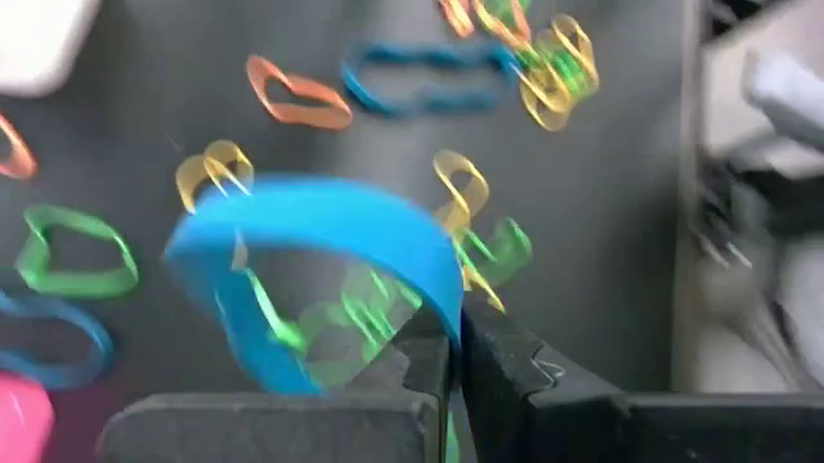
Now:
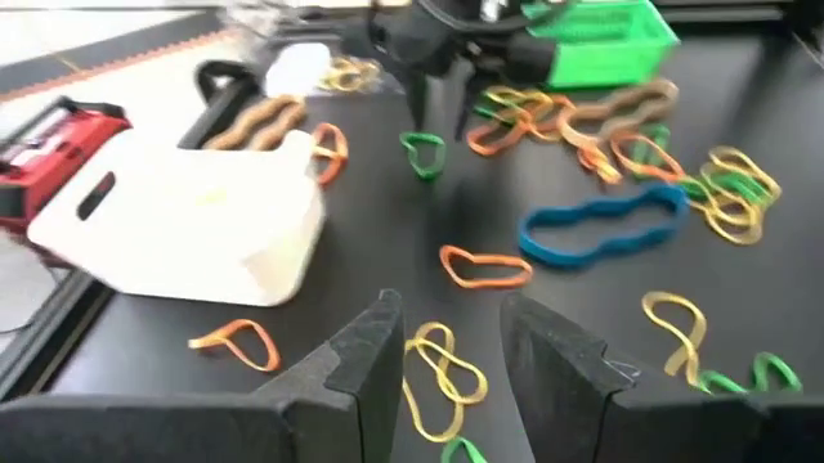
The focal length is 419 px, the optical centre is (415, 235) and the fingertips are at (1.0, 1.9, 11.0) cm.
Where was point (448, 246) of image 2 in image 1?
[261, 59]
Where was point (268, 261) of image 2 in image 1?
out of view
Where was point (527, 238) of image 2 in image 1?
[351, 78]
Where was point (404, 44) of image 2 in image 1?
out of view
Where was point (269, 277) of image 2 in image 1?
out of view
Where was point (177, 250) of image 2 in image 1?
out of view
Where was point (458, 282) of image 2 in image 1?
[270, 110]
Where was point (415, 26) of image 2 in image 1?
out of view
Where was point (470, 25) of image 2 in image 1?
out of view
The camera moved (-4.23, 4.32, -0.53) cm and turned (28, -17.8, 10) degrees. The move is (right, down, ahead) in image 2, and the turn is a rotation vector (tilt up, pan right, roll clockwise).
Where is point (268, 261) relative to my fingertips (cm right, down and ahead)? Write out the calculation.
Same point in image 1: out of view, so can't triangulate
Depth: about 30.4 cm
Right of the camera = (x - centre x) * depth / focal length = (268 - 415) * 30.4 / 419 = -10.7 cm
Down from the camera = (y - centre y) * depth / focal length = (261 - 235) * 30.4 / 419 = 1.9 cm
Offset = (right, down, depth) - fingertips = (-10.7, 1.9, 30.4) - (1.0, 1.9, 11.0) = (-11.7, 0.0, 19.4) cm
Between the fingers? no
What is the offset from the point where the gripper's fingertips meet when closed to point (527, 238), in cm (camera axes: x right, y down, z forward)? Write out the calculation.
Same point in image 1: (351, 78)
Lens distortion: small
Corrected for the turn = (351, 78) rotated by (-28, 17.8, -10) degrees = (477, 292)
Disparity in y = 292 - 238 = 54 px
Pixels from centre = 292 - 235 = 57 px
Depth = (focal length * move down - pixels from centre * move ahead) / disparity = (419 * 4.32 - 57 * (-0.53)) / 54 = (1810.08 - (-30.21)) / 54 = 1840.29 / 54 = 34.1 cm
Right of the camera = (x - centre x) * depth / focal length = (527 - 415) * 34.1 / 419 = 9.1 cm
Down from the camera = (y - centre y) * depth / focal length = (238 - 235) * 34.1 / 419 = 0.2 cm
Offset = (right, down, depth) - fingertips = (9.1, 0.2, 34.1) - (1.0, 1.9, 11.0) = (8.1, -1.7, 23.1) cm
Between the fingers? no
